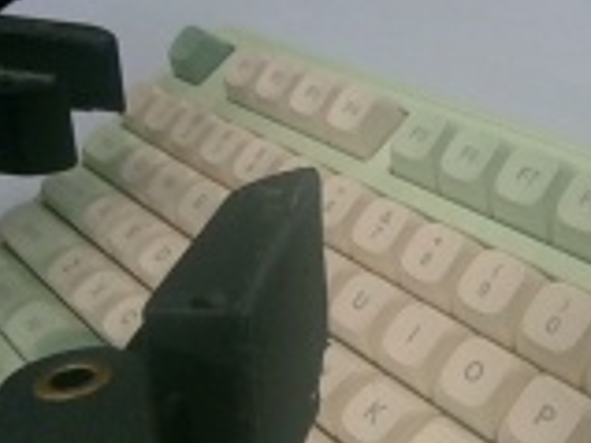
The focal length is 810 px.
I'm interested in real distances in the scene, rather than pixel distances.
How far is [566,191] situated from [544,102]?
0.089 m

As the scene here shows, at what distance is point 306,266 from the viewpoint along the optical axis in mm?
92

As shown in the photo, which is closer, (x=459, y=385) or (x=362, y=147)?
(x=459, y=385)

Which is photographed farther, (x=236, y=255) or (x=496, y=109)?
(x=496, y=109)

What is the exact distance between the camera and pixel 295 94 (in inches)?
9.99

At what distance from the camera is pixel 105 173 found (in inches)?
11.40

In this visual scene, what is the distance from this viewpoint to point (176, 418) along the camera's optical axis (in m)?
0.076

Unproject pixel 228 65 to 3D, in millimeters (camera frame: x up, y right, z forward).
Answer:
(56, -22, 301)

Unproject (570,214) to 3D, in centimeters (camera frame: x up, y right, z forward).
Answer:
(0.2, 6.1, 17.3)

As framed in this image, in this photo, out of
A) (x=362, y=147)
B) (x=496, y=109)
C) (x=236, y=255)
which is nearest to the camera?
(x=236, y=255)

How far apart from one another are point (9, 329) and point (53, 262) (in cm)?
2.3

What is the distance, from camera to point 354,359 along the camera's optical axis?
0.187 m

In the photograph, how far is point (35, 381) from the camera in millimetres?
75

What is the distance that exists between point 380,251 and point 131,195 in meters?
0.108

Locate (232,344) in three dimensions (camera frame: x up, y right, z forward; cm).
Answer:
(-1.1, -0.5, 7.4)

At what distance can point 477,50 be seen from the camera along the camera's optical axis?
291mm

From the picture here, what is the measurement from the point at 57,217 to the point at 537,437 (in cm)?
18.8

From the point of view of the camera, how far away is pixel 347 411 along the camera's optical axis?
0.582 ft

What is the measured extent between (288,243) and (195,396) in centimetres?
1.9

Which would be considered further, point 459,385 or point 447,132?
point 447,132

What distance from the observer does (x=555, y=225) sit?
176mm

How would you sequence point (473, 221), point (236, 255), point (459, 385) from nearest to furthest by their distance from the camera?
point (236, 255) < point (459, 385) < point (473, 221)

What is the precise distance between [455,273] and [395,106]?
0.067m
